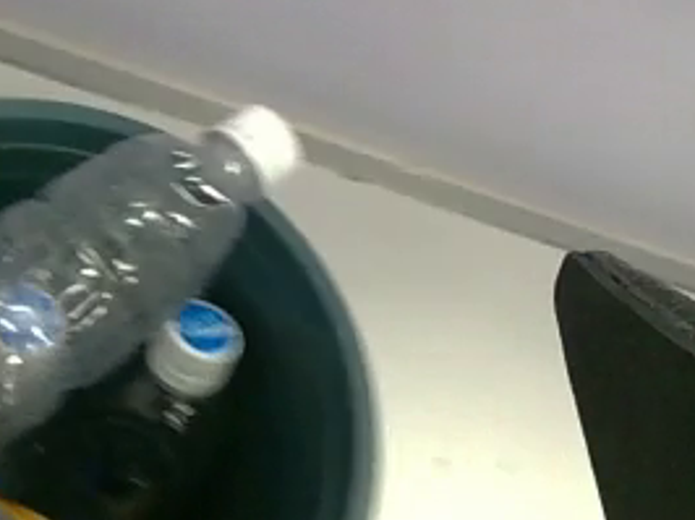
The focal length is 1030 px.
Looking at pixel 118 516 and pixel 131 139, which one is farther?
pixel 118 516

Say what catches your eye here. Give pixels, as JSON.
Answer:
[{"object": "clear unlabelled bottle", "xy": [77, 275]}]

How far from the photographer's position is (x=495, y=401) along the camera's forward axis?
27.65 inches

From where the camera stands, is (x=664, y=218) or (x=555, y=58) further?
(x=664, y=218)

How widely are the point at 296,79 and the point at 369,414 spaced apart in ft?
1.231

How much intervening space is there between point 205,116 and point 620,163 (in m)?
0.300

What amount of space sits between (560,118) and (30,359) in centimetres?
48.0

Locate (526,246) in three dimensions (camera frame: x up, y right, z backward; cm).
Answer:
(1.1, 13.4, -77.9)

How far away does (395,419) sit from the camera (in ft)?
2.178

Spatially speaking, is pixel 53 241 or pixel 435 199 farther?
pixel 435 199

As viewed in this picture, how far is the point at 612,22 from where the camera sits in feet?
2.070

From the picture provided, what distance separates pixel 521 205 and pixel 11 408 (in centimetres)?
54.1

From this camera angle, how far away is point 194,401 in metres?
0.404

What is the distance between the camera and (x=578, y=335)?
0.146 metres

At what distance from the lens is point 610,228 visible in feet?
2.668

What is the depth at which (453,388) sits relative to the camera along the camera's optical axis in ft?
2.271

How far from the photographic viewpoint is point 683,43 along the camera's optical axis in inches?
25.15

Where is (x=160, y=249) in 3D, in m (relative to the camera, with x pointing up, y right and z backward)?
(0.004, -0.062, -0.339)
